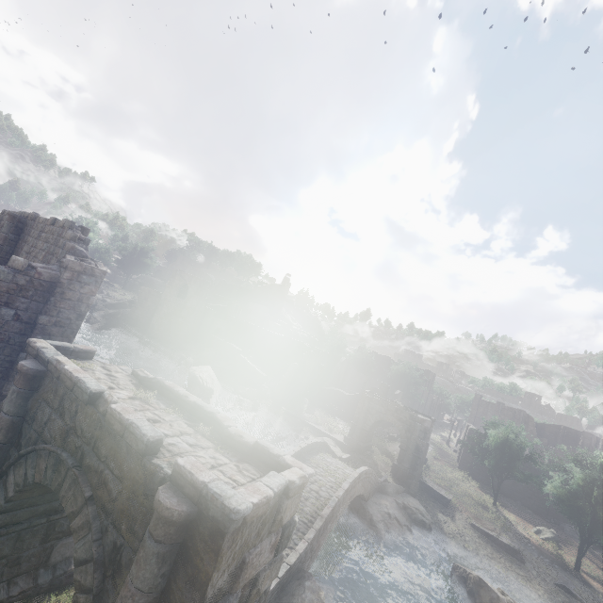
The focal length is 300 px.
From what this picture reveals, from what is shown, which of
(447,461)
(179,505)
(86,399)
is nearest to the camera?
(179,505)

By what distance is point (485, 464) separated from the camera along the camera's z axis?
31172 millimetres

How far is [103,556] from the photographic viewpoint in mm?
4957

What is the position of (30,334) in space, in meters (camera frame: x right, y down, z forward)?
(-9.73, 1.17, 10.83)

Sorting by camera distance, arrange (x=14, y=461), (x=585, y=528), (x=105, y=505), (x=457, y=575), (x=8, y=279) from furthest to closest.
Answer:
1. (x=585, y=528)
2. (x=457, y=575)
3. (x=8, y=279)
4. (x=14, y=461)
5. (x=105, y=505)

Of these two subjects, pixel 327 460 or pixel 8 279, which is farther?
pixel 327 460

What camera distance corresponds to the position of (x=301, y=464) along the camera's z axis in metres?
6.30

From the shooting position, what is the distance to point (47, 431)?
658 cm

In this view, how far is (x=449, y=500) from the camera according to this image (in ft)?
90.2

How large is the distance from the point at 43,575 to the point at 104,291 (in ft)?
197

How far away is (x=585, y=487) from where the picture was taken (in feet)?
84.1

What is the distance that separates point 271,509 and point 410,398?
71762 millimetres

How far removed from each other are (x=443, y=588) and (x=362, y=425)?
597 inches

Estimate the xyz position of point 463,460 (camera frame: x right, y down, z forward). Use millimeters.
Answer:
(22091, 21704, 41219)

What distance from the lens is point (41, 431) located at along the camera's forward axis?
6.68m

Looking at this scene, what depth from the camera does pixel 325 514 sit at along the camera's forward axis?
15.1 m

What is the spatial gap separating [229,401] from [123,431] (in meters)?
33.3

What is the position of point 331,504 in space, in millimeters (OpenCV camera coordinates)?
(1540, 10538, 15648)

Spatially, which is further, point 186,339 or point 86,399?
point 186,339

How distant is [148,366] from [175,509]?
1568 inches

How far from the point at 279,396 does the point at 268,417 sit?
382 cm

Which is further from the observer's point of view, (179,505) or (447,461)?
(447,461)

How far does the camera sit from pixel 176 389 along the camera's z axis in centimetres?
820
